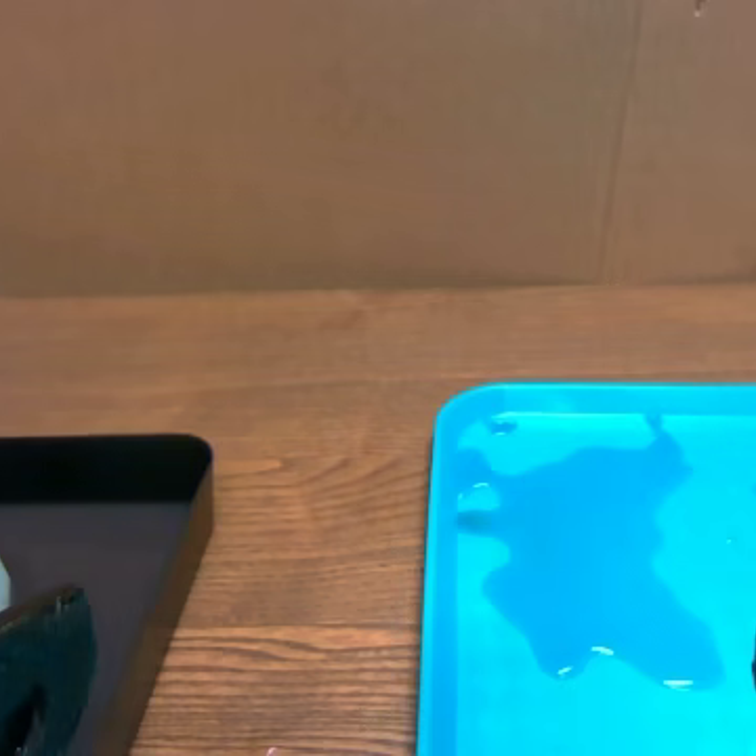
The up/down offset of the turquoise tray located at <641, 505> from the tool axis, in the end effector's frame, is 0.142 m down.
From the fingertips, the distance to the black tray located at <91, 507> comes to 0.323 m.
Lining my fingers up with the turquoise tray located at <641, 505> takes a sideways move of 0.111 m to the right.
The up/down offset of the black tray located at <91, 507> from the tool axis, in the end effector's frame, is 0.148 m down.
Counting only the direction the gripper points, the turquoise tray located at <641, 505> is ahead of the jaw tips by 0.219 m.
